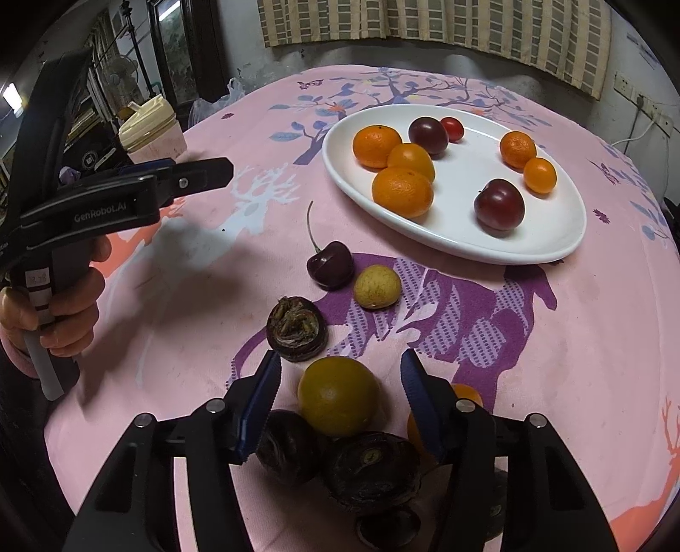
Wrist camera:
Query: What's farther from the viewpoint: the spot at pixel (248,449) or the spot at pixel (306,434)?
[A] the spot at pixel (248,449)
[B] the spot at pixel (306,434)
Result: B
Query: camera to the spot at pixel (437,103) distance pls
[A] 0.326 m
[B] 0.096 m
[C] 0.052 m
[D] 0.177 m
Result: A
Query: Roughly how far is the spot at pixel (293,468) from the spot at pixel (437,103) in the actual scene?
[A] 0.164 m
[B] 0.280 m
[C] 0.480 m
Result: C
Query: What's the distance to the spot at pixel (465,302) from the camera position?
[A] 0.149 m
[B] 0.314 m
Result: A
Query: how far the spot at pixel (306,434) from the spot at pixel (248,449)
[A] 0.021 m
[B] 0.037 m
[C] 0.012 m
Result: B
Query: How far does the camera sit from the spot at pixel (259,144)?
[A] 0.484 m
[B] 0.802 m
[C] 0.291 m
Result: C
